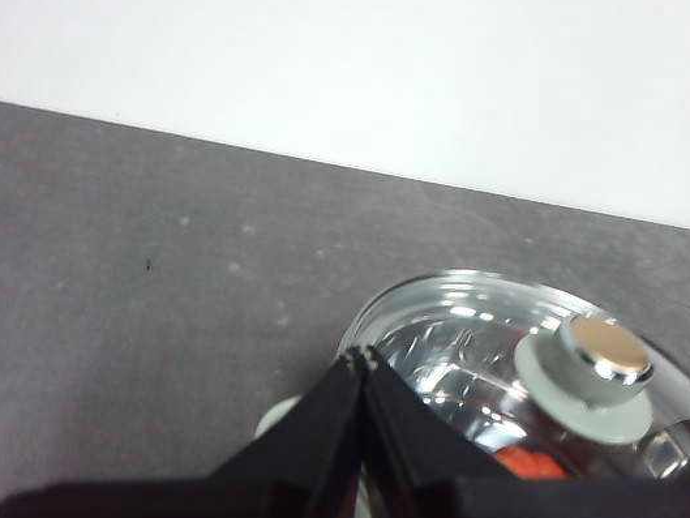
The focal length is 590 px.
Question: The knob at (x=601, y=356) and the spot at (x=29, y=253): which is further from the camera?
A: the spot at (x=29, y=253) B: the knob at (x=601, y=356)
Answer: A

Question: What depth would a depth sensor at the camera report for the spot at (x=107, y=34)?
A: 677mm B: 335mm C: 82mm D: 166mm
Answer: A

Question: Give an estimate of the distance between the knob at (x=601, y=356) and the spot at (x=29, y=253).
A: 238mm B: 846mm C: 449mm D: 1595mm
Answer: C

